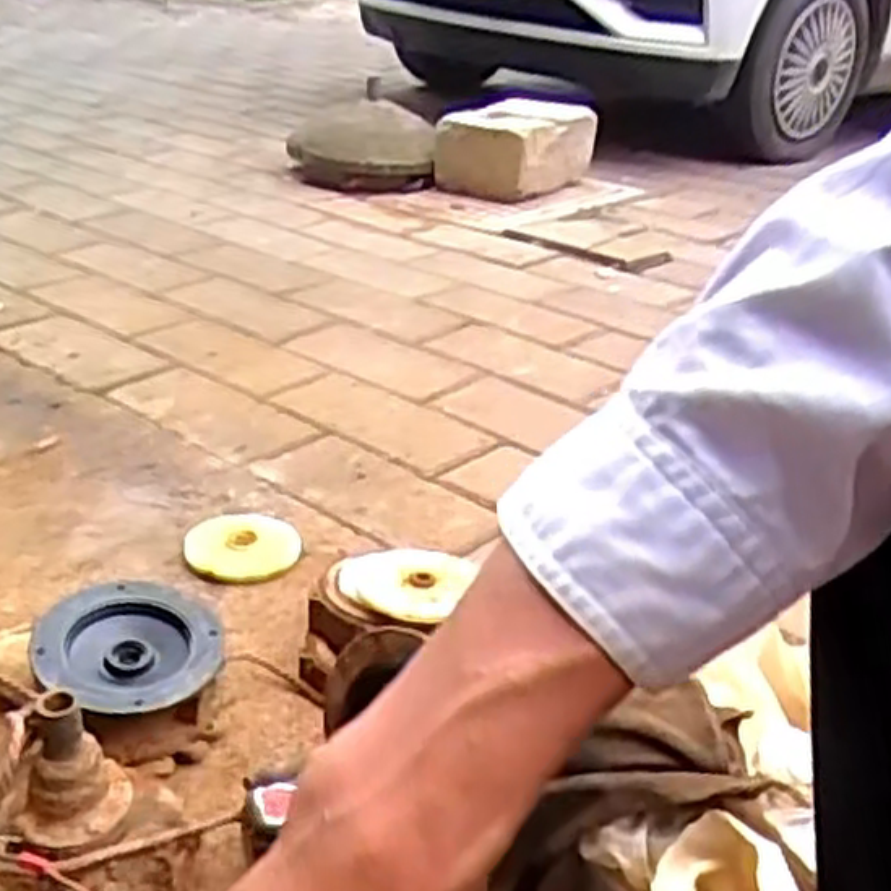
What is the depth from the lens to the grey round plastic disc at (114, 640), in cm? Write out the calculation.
Edges: (27, 651), (224, 651)
Actual size across the line of sight ≈ 15.9 cm
Apparent size = 224 − 27 = 197 px
Focal length ≈ 1120 px
Depth = focal length × actual size / apparent size = 1120 × 15.9 / 197 = 90.4 cm
